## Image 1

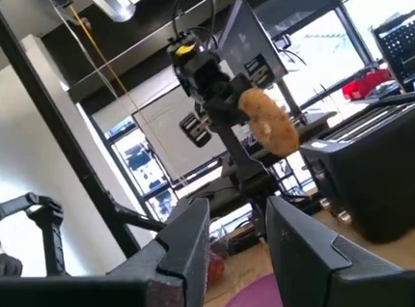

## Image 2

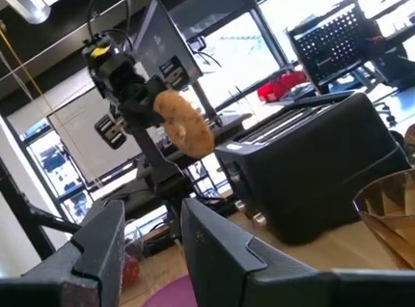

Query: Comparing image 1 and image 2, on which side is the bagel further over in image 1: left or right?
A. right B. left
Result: A.
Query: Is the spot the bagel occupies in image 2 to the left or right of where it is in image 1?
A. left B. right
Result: A.
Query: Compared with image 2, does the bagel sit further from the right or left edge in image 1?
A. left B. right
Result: A.
